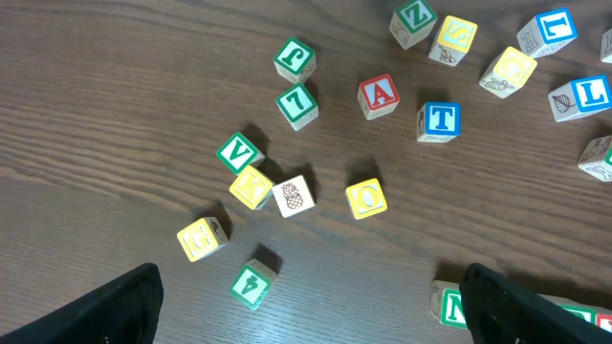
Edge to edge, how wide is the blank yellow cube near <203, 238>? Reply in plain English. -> About 3.7 centimeters, judging by the image.
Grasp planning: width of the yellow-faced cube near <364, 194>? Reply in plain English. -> Looks like 3.1 centimeters.
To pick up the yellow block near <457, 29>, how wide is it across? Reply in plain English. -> 3.0 centimeters, roughly.
